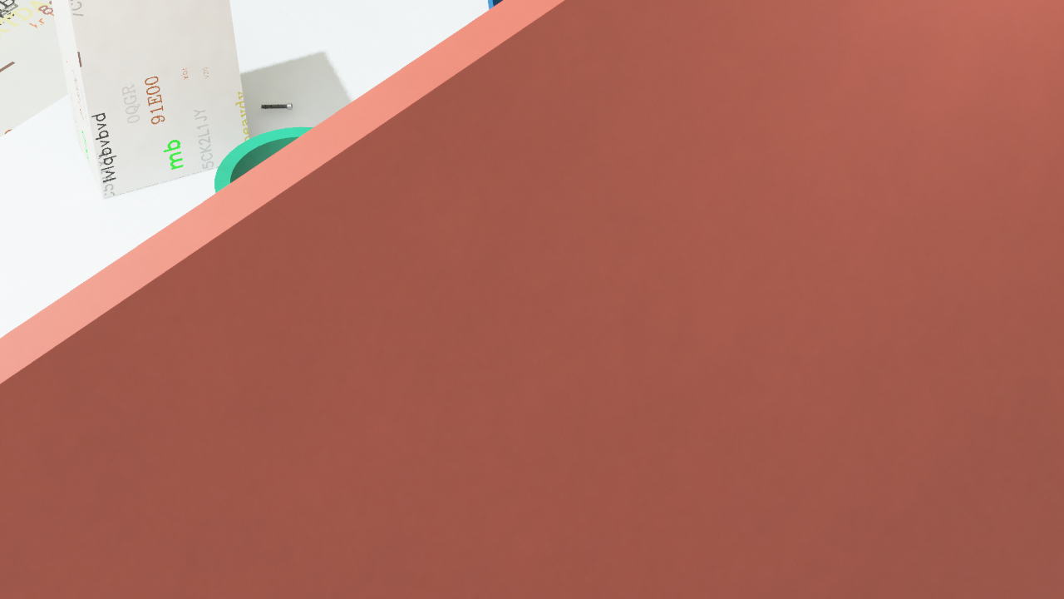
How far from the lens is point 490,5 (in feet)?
7.527

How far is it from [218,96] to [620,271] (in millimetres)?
675

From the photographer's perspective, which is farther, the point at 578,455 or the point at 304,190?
the point at 578,455

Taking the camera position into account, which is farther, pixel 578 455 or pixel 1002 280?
pixel 1002 280

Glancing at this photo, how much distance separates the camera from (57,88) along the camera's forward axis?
11.686ft

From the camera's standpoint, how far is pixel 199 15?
226.6 centimetres

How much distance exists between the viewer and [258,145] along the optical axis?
2.282m

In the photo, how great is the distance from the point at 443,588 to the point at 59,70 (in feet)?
6.453

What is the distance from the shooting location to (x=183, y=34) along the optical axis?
227.1 centimetres

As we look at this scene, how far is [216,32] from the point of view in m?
2.279

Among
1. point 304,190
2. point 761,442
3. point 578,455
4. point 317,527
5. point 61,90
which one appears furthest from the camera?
point 61,90

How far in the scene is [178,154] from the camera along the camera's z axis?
2.327m

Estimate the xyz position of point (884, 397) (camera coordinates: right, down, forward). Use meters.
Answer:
(0.181, 0.050, 1.920)

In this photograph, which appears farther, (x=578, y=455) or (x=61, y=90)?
(x=61, y=90)

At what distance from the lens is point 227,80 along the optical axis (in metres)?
2.305

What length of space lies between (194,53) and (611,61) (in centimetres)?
71.7

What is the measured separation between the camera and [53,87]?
3.563 meters

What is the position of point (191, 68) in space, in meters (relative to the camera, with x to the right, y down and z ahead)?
(-0.209, -0.141, 2.289)

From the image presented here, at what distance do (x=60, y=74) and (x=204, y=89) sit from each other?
1.303 metres

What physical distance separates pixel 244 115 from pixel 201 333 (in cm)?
85.5

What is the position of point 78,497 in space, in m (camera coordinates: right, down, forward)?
(-0.178, 0.078, 1.470)

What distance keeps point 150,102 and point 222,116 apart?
50 millimetres

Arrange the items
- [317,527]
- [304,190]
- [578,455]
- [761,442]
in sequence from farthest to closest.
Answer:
1. [761,442]
2. [578,455]
3. [317,527]
4. [304,190]
